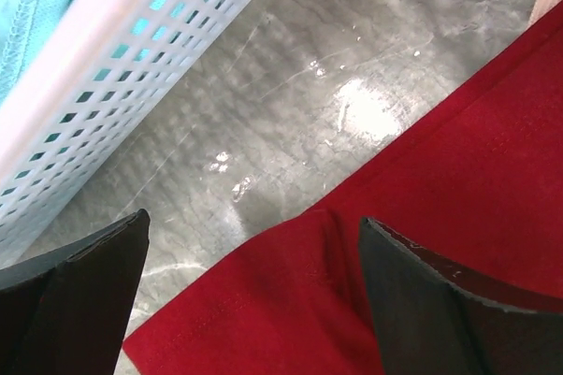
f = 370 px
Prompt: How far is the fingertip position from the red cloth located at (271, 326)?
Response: 6.9 cm

